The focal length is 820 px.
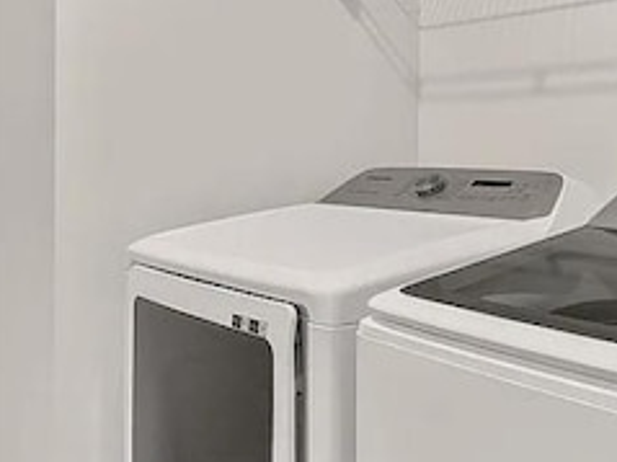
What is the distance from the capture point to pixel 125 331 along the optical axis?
5.59 ft

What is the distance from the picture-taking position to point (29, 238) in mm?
1777

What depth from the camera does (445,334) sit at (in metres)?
1.04

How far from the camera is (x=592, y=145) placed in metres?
1.81

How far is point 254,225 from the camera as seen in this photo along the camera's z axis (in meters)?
1.71

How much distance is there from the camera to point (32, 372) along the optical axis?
5.88 feet

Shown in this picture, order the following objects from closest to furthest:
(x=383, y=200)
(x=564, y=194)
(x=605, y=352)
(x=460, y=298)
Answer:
(x=605, y=352) < (x=460, y=298) < (x=564, y=194) < (x=383, y=200)

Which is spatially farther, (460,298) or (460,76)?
(460,76)

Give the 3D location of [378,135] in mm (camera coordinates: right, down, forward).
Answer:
(184, -252, 2155)

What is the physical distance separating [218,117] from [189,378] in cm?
62

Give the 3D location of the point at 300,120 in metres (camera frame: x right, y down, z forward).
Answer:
(-0.02, -0.27, 2.00)

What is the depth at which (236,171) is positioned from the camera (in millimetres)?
1898

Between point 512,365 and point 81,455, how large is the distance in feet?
3.63

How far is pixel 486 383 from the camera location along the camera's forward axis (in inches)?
38.2

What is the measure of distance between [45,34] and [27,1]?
144mm

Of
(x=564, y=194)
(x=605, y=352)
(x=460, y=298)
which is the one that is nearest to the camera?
(x=605, y=352)

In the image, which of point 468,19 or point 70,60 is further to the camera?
point 468,19

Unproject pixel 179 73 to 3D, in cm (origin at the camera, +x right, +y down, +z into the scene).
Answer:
(-28, -35, 180)

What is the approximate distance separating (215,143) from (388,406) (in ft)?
3.01

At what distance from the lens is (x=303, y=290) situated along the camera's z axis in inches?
48.9

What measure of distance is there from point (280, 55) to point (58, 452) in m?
1.01

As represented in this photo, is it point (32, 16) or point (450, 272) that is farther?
point (32, 16)

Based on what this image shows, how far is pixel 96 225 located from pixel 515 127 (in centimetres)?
100
